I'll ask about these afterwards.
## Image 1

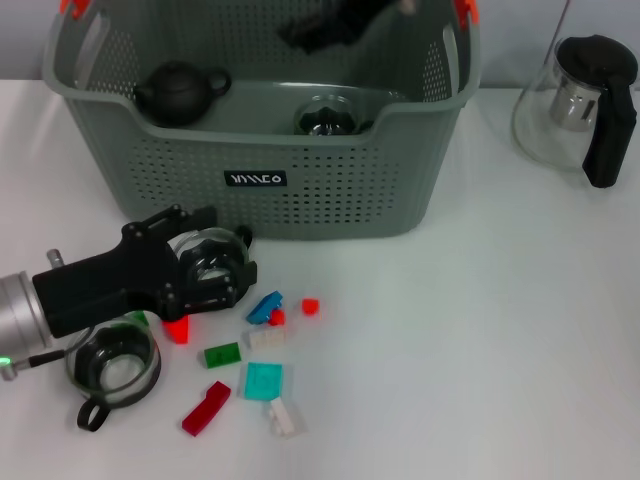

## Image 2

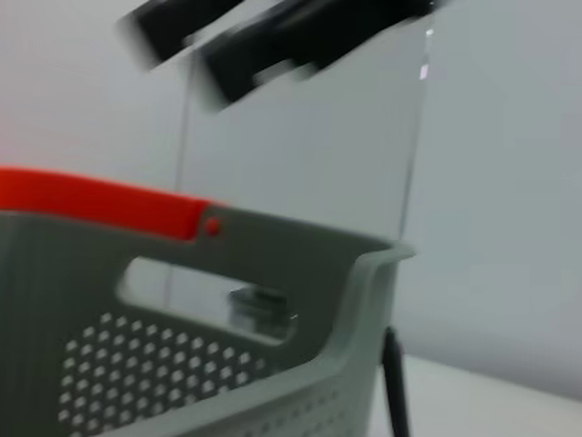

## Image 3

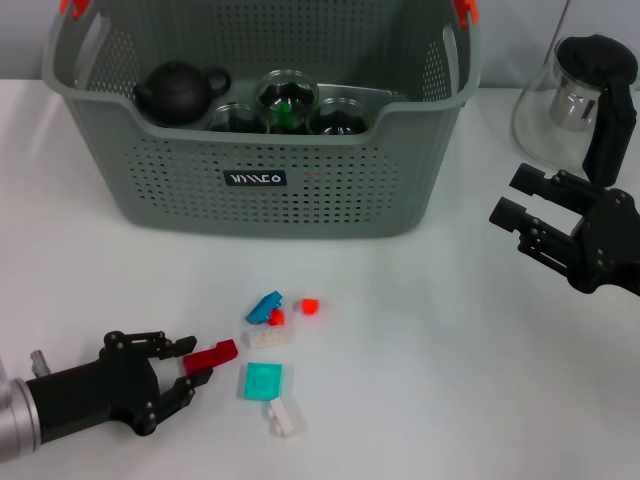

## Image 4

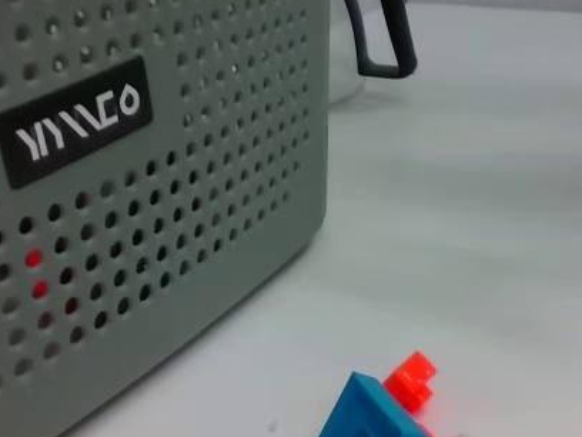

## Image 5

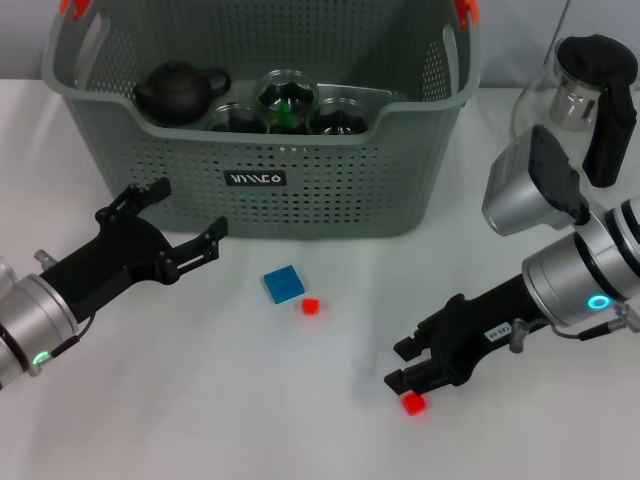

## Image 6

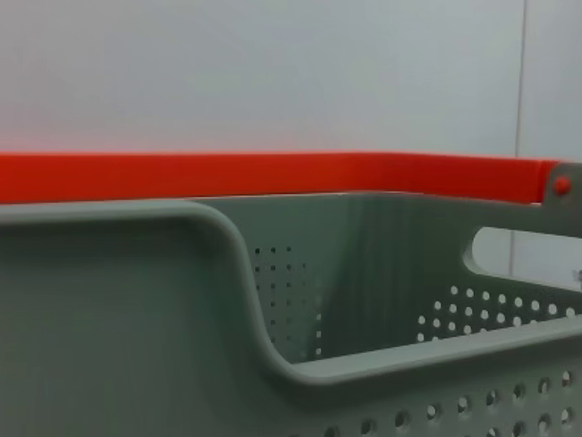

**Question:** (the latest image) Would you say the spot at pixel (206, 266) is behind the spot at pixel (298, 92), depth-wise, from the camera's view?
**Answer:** No.

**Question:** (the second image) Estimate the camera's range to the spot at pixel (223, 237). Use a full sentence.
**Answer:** The camera is separated from the spot at pixel (223, 237) by 17.5 inches.

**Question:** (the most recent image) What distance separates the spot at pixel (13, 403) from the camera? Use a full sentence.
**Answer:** The spot at pixel (13, 403) lies at roughly 6.0 inches from the camera.

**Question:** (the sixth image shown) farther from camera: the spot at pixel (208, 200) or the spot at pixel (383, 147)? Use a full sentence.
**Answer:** Out of the spot at pixel (208, 200) and the spot at pixel (383, 147), the one further from the camera is the spot at pixel (383, 147).

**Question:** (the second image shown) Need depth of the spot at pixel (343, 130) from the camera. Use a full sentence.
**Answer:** The camera sees the spot at pixel (343, 130) at a depth of 33.0 inches.

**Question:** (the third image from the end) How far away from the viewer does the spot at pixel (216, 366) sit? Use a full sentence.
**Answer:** Seen from the camera, the spot at pixel (216, 366) lies at a depth of 12.5 inches.

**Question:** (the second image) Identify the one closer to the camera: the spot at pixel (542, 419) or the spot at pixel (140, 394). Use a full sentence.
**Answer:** In the depth comparison of the spot at pixel (542, 419) and the spot at pixel (140, 394), the closer one is the spot at pixel (140, 394).

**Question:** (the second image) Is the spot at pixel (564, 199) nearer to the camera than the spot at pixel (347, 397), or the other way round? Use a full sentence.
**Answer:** Between the spot at pixel (564, 199) and the spot at pixel (347, 397), the nearer to the camera turns out to be the spot at pixel (347, 397).

